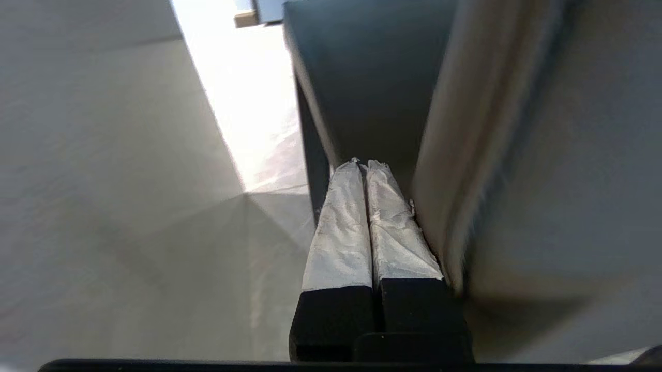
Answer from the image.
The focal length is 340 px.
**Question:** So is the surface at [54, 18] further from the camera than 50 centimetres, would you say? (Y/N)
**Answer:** N

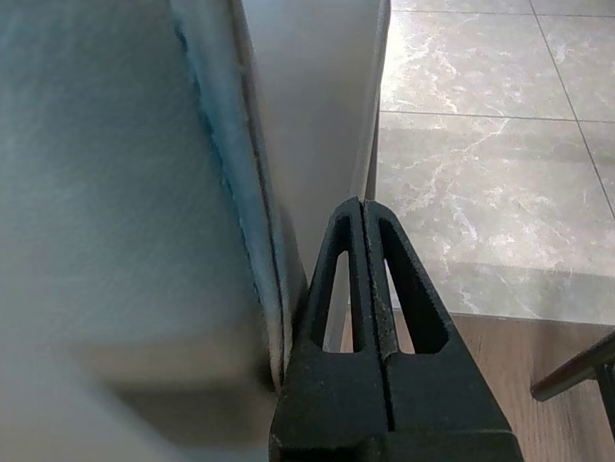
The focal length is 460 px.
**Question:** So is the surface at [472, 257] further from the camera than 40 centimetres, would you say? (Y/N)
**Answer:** Y

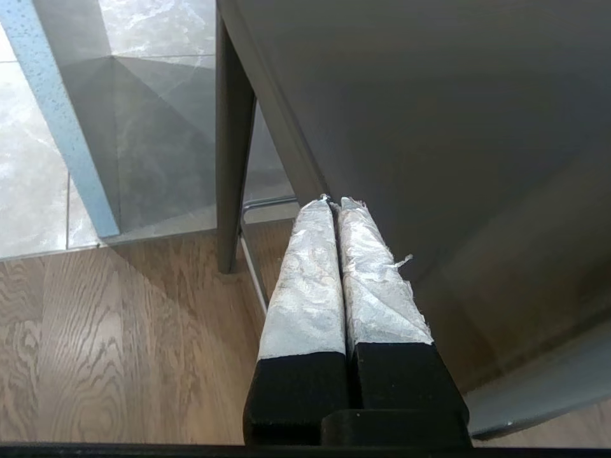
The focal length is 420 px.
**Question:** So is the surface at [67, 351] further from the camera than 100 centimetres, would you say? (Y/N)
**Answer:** N

